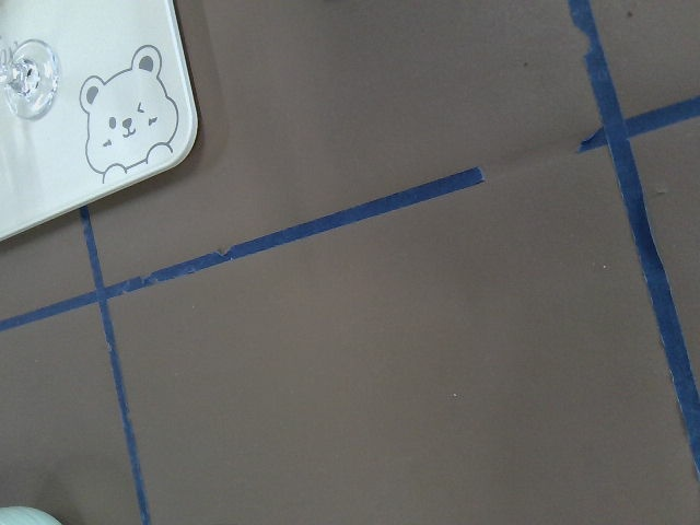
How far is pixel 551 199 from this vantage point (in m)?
0.28

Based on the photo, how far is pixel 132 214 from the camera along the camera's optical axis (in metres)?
0.41

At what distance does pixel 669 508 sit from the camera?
260mm

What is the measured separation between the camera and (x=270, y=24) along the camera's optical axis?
0.35 metres

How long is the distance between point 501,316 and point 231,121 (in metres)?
0.23

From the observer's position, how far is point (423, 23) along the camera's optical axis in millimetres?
308

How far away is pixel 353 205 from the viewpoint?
0.33 metres

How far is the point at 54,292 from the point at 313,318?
0.26m

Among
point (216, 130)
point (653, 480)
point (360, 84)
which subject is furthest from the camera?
point (216, 130)

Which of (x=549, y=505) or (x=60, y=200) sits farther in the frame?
(x=60, y=200)

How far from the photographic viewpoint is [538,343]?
285mm

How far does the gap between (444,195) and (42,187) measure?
361 millimetres

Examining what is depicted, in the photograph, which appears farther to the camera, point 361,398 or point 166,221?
point 166,221

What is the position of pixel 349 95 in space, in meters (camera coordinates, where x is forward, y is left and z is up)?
(0.329, 0.001, 0.107)

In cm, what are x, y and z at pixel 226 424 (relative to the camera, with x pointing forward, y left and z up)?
(37.5, 9.2, -12.2)

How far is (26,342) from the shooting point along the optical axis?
46.6cm

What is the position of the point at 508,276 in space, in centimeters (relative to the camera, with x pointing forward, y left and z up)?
(29.1, -9.0, -0.9)

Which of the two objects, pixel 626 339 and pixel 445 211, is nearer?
pixel 626 339

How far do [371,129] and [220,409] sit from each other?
0.756 feet

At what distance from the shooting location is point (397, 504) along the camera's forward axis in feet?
1.05

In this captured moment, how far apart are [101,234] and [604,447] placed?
1.304 feet

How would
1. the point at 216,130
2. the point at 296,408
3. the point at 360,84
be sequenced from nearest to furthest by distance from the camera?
1. the point at 360,84
2. the point at 296,408
3. the point at 216,130

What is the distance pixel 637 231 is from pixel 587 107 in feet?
0.23
